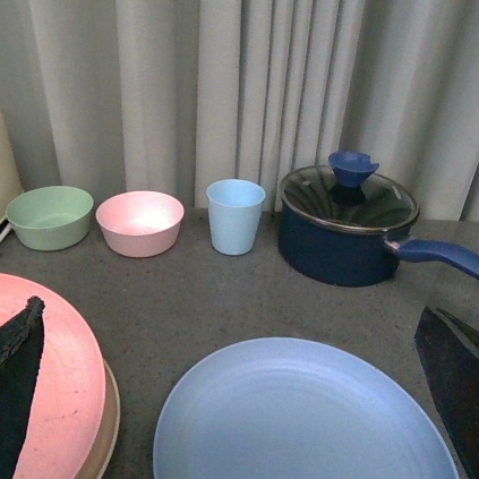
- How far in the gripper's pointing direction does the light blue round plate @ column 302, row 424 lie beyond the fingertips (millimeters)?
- 165 mm
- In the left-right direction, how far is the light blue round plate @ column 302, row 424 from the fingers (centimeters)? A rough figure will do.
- right 9 cm
